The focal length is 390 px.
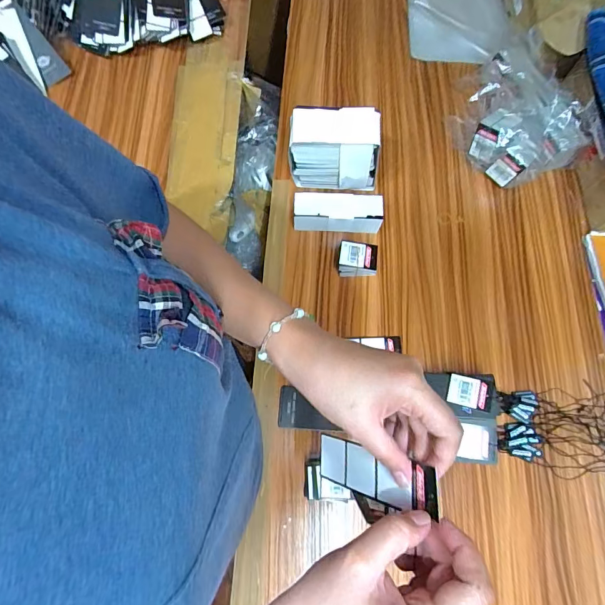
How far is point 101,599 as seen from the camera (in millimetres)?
162

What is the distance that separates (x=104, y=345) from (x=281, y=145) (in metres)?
0.594

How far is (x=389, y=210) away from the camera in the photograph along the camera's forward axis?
0.581 metres

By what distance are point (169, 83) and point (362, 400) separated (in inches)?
25.82

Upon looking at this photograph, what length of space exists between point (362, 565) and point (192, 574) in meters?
0.090

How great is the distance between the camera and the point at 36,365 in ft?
0.496

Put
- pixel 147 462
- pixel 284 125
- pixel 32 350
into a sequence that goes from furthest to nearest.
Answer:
pixel 284 125 → pixel 147 462 → pixel 32 350

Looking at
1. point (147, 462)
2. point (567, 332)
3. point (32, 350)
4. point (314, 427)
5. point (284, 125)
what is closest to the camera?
point (32, 350)

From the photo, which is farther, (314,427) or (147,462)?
(314,427)

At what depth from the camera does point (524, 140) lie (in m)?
0.536

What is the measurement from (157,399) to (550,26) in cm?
72.9

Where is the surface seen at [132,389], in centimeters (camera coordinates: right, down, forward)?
(-8.1, 4.1, 18.4)

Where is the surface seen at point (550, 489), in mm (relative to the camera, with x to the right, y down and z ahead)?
(300, 225, 466)

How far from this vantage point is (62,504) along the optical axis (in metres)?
0.158

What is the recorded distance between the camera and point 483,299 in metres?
0.567

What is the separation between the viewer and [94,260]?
0.585 feet

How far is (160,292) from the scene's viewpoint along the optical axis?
0.199 m

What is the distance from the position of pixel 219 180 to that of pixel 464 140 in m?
0.390

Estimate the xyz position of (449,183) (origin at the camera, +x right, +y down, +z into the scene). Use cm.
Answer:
(22.8, -18.5, 60.2)

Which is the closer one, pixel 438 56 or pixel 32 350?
pixel 32 350

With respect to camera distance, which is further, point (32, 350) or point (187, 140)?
point (187, 140)

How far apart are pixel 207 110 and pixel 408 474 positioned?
609 millimetres

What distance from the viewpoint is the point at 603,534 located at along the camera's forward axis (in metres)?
0.453
